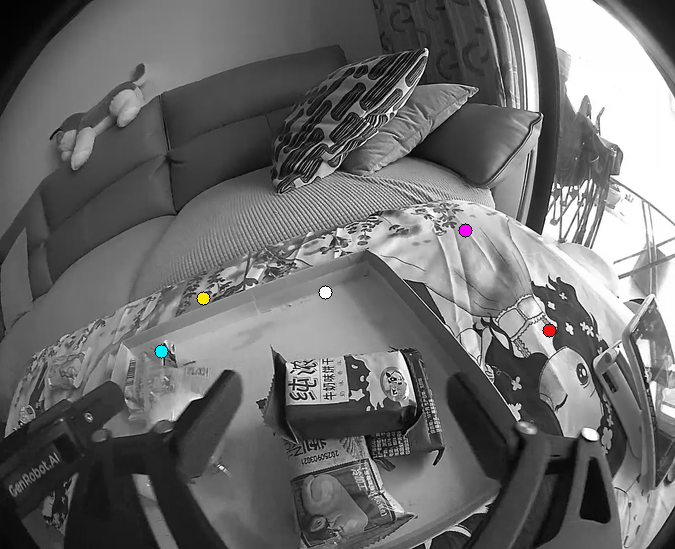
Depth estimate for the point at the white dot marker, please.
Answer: It's about 10 in away.
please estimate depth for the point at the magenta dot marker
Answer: Estimated at 12 in.
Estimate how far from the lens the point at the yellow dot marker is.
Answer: Somewhere near 11 in.
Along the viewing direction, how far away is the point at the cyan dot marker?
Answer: The camera is 8 in from the point at the cyan dot marker.
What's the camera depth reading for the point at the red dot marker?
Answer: About 7 in.
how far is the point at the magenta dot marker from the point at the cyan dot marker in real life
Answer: Around 15 in, point to point.
